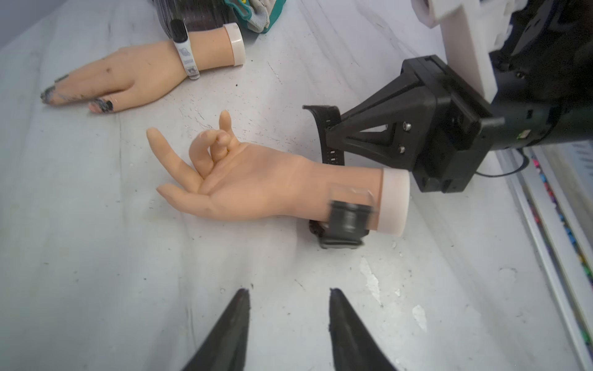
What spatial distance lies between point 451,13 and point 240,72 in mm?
270

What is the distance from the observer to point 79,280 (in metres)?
0.178

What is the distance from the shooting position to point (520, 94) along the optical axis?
5.76 inches

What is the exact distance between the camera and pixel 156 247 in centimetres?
19.3

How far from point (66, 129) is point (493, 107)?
415mm

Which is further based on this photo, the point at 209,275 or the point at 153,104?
the point at 153,104

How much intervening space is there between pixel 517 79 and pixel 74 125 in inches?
17.42

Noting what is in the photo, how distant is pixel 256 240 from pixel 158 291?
0.090 m

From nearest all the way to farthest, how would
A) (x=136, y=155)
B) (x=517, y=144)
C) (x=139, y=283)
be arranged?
(x=517, y=144), (x=139, y=283), (x=136, y=155)

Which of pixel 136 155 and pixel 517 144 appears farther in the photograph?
pixel 136 155

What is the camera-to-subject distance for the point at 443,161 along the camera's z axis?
0.502 ft

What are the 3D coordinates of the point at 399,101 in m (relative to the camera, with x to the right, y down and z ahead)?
(0.082, -0.058, 0.158)

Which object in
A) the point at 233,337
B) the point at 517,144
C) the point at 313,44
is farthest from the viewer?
the point at 313,44

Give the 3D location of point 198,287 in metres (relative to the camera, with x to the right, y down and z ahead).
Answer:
(-0.081, 0.084, 0.180)

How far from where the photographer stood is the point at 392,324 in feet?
0.573

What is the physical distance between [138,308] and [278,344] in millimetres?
118

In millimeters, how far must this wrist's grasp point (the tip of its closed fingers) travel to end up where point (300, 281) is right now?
97

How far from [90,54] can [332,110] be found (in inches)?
15.16

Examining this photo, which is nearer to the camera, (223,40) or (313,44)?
(223,40)

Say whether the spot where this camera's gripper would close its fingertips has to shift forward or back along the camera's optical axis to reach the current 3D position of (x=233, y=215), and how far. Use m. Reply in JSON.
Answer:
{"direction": "forward", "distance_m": 0.072}

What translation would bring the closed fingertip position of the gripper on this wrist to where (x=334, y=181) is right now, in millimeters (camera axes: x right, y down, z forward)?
(33, -51, 65)

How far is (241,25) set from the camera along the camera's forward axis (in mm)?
373

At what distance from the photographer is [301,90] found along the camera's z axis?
11.93 inches

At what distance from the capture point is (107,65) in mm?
249

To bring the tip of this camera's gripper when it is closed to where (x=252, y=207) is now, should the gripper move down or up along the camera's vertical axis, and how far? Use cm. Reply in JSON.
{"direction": "up", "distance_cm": 3.2}

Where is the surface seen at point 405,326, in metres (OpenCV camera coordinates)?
(0.095, 0.113, 0.174)

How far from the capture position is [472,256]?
0.204 m
